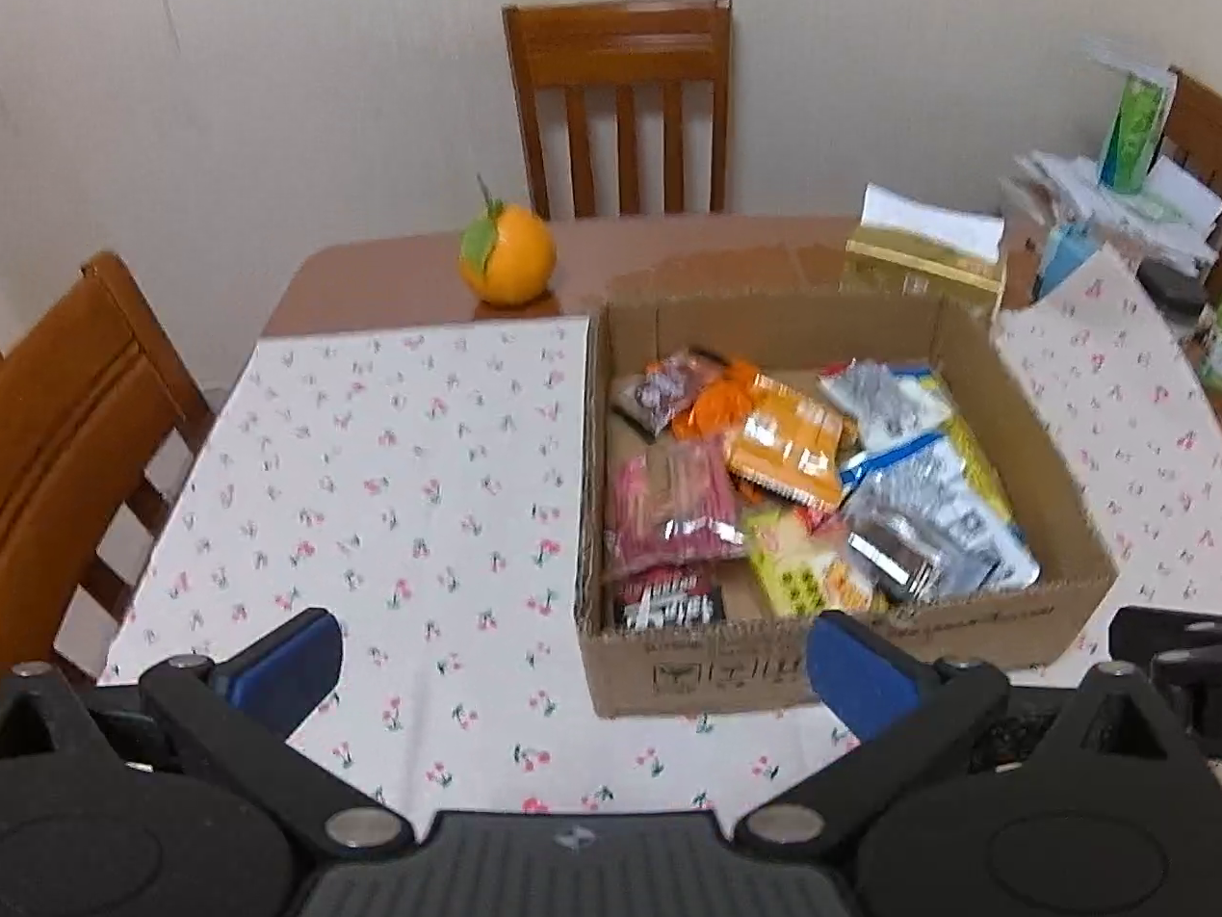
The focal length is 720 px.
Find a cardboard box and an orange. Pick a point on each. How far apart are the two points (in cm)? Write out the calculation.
Cardboard box: at (740, 666), depth ≈ 28.7 cm
Orange: at (505, 248), depth ≈ 54.7 cm
Offset across the image ≈ 27.6 cm
Depth offset = 54.7 − 28.7 = 26.0 cm
Total distance = √(offset across the image² + depth offset²) = √(27.6² + 26.0²) = 37.9 cm
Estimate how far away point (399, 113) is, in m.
1.214
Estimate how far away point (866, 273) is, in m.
0.523
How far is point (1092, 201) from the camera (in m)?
0.938
